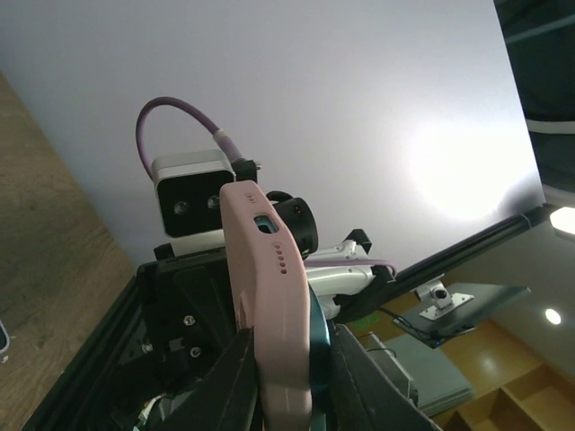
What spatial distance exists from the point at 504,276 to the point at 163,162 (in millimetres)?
4128

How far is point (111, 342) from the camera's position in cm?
53.8

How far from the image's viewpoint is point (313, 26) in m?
0.713

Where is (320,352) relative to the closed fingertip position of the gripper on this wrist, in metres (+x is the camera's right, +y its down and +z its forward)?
(0.006, -0.003, -0.011)

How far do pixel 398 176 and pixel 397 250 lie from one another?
182 mm

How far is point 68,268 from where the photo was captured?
528 millimetres

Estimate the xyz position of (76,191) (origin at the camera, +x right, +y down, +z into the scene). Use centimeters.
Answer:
(-40.3, -5.1, 65.7)

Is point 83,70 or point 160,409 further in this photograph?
point 83,70

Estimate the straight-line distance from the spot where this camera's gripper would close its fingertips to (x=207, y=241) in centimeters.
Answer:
14.8

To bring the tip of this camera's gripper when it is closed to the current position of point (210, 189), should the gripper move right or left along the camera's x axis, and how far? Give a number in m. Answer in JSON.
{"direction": "left", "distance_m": 0.045}

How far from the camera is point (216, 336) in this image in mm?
170

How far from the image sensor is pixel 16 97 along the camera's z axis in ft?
2.013

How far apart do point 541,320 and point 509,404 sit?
0.855 meters

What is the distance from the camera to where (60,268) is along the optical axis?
0.511 metres

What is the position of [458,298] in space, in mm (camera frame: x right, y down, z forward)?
(409, 195, 855)

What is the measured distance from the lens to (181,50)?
0.693 m

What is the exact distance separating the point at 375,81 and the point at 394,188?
0.793ft

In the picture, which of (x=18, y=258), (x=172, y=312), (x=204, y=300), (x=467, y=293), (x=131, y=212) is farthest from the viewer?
(x=467, y=293)

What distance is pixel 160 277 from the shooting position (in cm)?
19.9

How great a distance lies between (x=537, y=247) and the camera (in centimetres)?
309.2

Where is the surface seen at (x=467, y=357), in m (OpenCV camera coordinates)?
(1.776, 1.402, 3.510)

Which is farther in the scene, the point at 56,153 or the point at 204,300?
the point at 56,153

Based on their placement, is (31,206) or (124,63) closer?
(31,206)

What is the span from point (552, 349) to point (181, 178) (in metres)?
4.136

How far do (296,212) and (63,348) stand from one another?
0.363 metres

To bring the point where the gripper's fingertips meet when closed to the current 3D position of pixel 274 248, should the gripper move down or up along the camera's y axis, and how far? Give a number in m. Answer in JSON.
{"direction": "up", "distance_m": 0.027}

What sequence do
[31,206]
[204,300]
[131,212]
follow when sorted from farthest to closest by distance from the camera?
1. [131,212]
2. [31,206]
3. [204,300]
